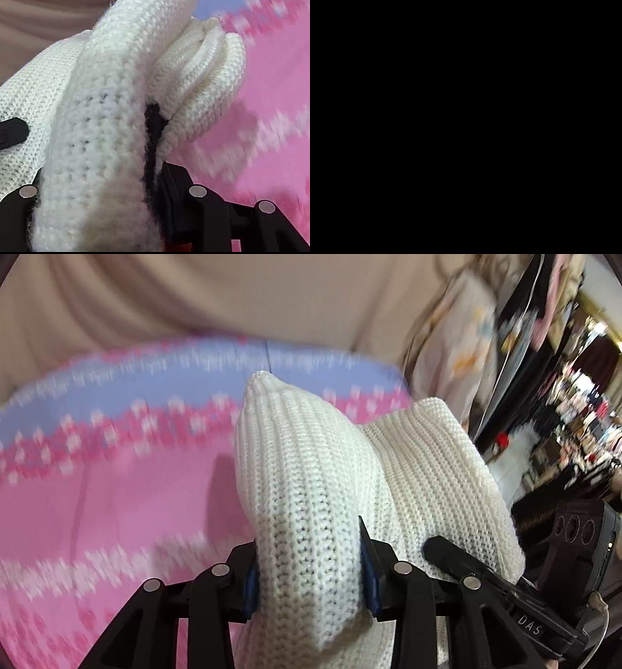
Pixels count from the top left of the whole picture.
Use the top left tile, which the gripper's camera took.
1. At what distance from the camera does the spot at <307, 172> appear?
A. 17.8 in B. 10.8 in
B.
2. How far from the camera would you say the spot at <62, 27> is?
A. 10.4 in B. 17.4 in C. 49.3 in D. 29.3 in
D.
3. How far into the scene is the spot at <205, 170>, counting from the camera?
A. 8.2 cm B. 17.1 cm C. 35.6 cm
C.
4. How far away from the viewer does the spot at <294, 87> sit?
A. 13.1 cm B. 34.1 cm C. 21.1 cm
B.
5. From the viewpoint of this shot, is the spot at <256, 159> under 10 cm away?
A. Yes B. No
B.
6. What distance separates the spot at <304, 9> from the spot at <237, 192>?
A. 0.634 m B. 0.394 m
B.
